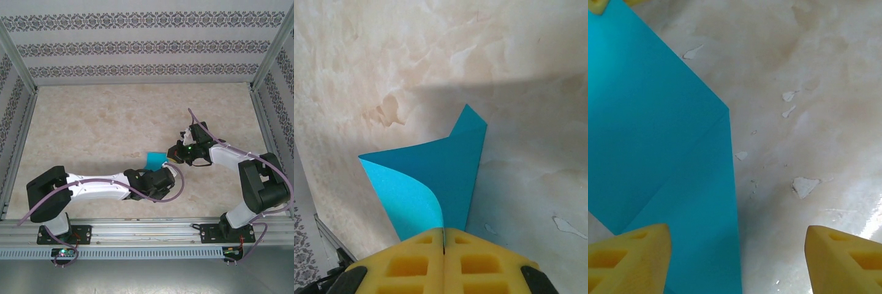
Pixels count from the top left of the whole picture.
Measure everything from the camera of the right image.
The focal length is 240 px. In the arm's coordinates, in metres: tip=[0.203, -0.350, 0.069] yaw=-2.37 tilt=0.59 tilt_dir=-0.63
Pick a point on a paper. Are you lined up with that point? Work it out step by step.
Paper: pixel (636, 135)
Where the gripper would land: (747, 216)
Gap right in the image ≈ -0.049 m
Gap up in the image ≈ 0.042 m
Image right, in the arm's axes = (cos(yaw), sin(yaw)) = (cos(-2.37), sin(-2.37)) = (-0.717, -0.697)
Image up, in the arm's axes = (-sin(yaw), cos(yaw)) = (0.697, -0.717)
Move = gap right × image right + gap up × image up = -0.049 × (-0.717, -0.697) + 0.042 × (0.697, -0.717) = (0.064, 0.004) m
Goal = tip + move = (0.203, -0.350) + (0.064, 0.004) = (0.267, -0.346) m
Distance to move = √(0.064² + 0.004²) = 0.064 m
Lined up (within 0.02 m)? 0.064 ≥ 0.02, so no
